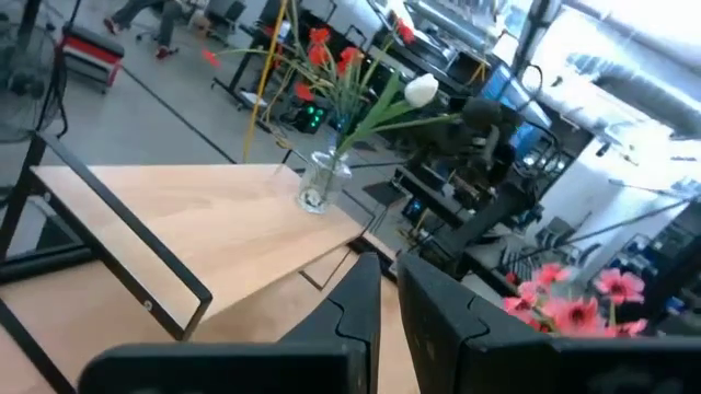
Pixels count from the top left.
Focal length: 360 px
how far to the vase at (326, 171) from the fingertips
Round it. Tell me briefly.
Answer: Something like 44 cm.
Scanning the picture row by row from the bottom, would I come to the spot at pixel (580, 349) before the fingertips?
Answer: Yes.
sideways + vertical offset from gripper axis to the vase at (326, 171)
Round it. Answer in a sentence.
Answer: Shift 5 cm left and 9 cm down.
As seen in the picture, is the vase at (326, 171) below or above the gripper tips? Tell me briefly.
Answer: In the picture, the vase at (326, 171) is above the gripper tips.
